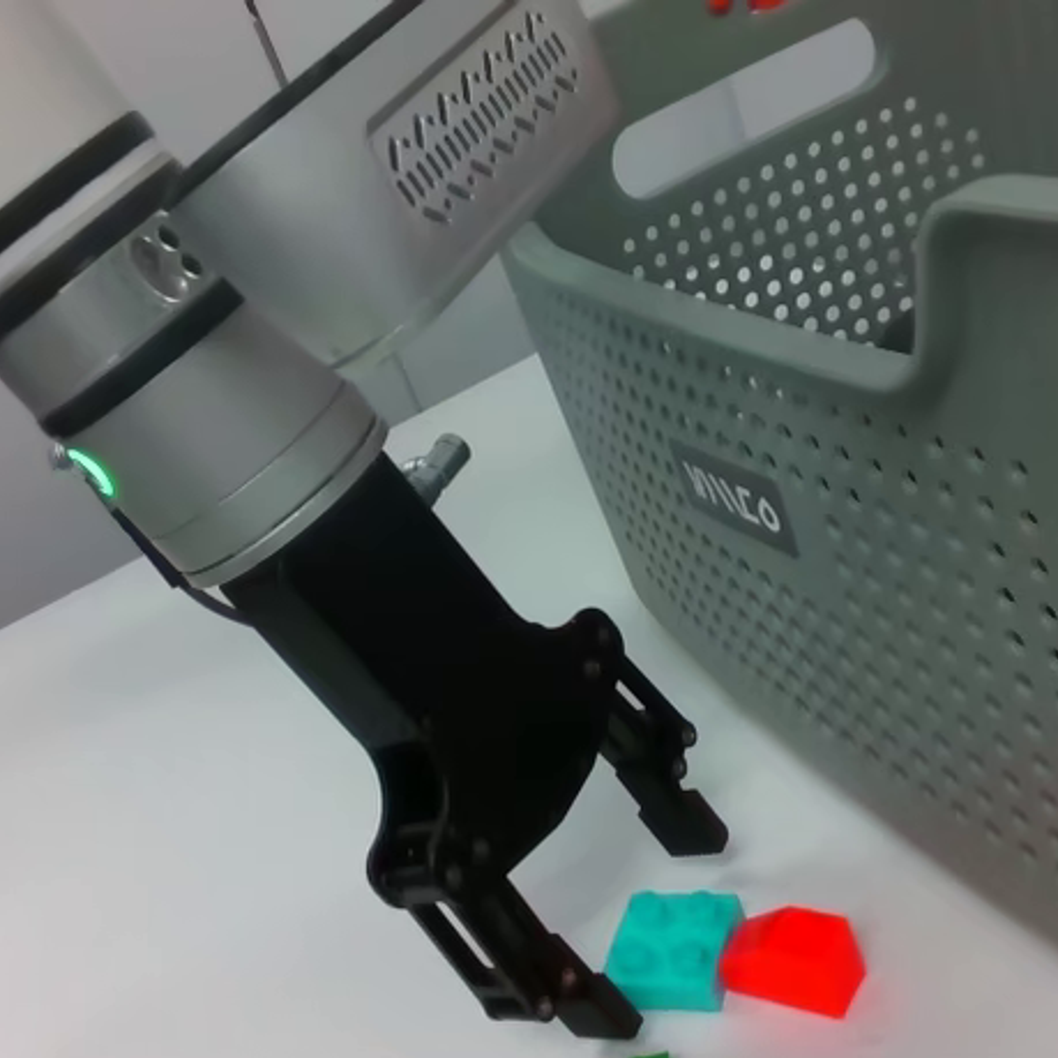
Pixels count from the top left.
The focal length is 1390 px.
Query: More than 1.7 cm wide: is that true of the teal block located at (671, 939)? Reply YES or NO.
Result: YES
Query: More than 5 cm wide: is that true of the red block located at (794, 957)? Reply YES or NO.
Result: NO
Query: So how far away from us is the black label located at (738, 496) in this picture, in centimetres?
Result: I'd say 34.3 cm.
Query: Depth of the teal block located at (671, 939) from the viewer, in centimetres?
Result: Somewhere near 35.9 cm.
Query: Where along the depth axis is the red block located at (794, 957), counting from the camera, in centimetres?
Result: The red block located at (794, 957) sits about 33.8 cm away.
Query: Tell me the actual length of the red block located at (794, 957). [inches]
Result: I'd guess 1.3 in.
